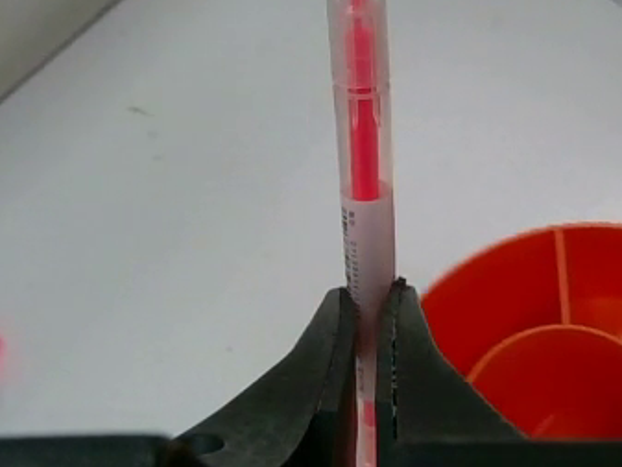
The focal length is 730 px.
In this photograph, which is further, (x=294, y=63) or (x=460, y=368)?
(x=294, y=63)

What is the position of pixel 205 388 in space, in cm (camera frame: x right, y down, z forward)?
(-5.5, 8.2, 39.9)

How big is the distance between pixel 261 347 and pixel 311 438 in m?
0.32

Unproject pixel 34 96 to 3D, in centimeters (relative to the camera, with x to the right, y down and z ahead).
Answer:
(-21.3, -10.7, 59.2)

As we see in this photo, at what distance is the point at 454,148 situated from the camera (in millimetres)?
388

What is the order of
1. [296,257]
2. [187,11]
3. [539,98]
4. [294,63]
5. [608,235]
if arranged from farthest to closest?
[187,11], [294,63], [296,257], [539,98], [608,235]

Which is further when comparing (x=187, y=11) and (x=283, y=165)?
(x=187, y=11)

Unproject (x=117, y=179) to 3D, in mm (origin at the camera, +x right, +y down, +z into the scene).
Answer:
(-128, -36, 504)

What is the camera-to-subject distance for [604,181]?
1.113 feet

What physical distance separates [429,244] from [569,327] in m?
0.17

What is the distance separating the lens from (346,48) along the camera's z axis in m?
0.12

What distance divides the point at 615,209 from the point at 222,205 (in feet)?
0.75

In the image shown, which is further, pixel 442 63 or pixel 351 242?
pixel 442 63

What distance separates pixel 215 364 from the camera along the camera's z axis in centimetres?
40.3

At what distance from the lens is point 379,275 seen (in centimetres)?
13.7

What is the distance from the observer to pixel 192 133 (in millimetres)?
488

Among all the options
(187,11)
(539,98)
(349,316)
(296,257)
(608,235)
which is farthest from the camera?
(187,11)

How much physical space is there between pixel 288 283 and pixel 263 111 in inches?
4.88

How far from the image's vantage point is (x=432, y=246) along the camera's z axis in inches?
14.55

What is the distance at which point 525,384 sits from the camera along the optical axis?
0.22m

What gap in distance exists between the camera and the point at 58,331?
46.9cm

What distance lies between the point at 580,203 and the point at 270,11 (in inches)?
10.51

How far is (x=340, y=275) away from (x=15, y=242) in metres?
0.26
